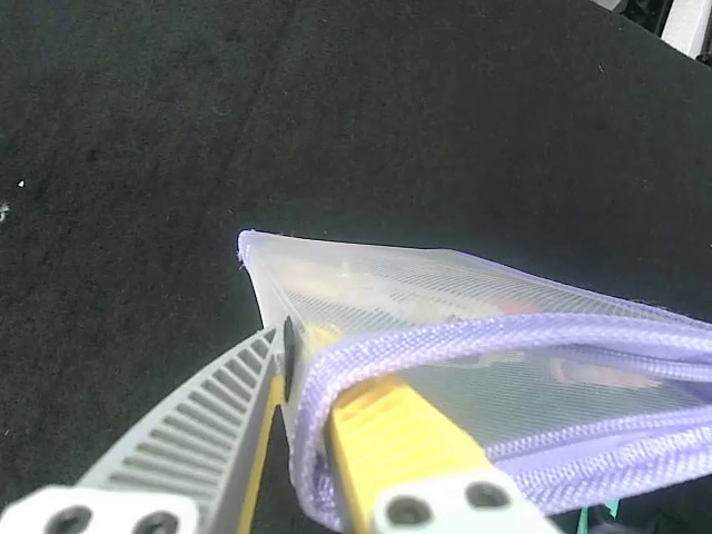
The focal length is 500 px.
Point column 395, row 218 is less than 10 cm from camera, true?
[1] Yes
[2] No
2
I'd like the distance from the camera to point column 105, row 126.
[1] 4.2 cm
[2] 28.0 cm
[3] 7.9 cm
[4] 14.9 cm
2
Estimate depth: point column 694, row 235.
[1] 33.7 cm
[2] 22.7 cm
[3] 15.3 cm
1
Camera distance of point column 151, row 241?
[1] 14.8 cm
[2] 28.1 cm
2
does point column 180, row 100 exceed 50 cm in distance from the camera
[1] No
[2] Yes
1
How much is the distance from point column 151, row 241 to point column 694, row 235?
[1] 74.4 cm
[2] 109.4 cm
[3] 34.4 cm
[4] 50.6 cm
3
